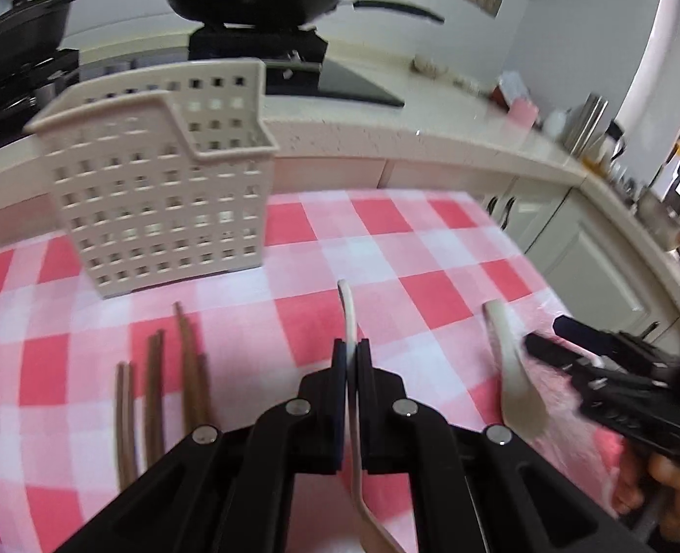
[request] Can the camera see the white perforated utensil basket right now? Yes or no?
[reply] Yes.
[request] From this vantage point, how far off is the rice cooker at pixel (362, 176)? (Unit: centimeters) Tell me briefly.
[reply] This image doesn't seem to have a rice cooker in it.
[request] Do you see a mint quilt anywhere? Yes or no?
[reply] No.
